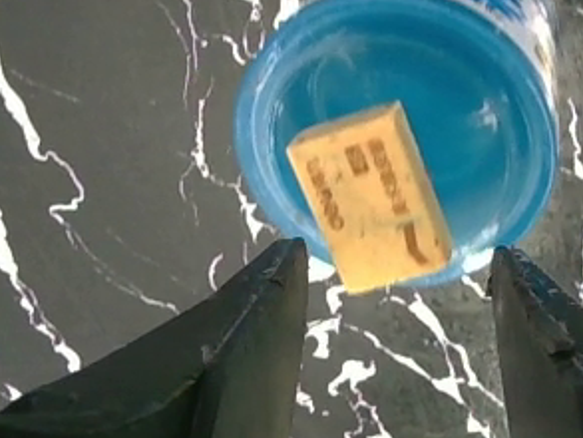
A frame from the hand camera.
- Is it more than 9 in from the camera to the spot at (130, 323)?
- Yes
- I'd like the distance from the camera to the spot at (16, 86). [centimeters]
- Around 25.9 cm
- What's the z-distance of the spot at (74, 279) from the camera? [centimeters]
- Around 30.0 cm
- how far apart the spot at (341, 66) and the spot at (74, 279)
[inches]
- Around 7.3 in
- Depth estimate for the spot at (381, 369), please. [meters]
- Around 0.281 m
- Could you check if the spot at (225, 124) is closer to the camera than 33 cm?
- Yes
